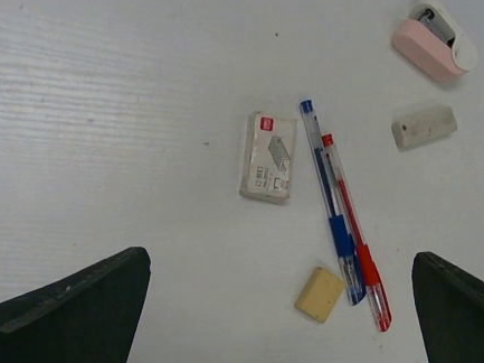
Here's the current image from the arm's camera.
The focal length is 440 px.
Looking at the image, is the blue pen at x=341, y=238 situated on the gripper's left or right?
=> right
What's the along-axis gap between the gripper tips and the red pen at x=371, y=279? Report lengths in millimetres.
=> 81 mm
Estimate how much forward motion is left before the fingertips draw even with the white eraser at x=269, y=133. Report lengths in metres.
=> 0.137 m
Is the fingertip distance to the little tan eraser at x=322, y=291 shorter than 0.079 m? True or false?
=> false
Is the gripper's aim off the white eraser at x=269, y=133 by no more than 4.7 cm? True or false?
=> false
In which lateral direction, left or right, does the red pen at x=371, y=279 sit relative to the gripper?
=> right
